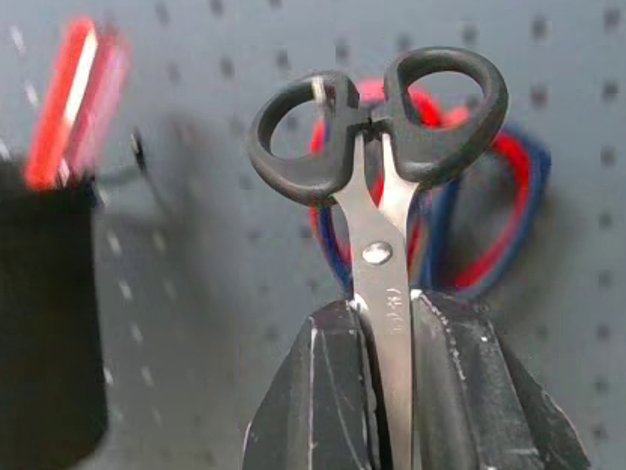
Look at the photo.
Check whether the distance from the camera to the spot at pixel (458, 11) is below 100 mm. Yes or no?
no

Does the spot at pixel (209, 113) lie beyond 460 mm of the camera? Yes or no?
no

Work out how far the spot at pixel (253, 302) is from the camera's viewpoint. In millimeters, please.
278

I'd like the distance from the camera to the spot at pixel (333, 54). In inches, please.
9.4

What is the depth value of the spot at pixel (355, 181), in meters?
0.114

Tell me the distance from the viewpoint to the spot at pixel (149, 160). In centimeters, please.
27.2

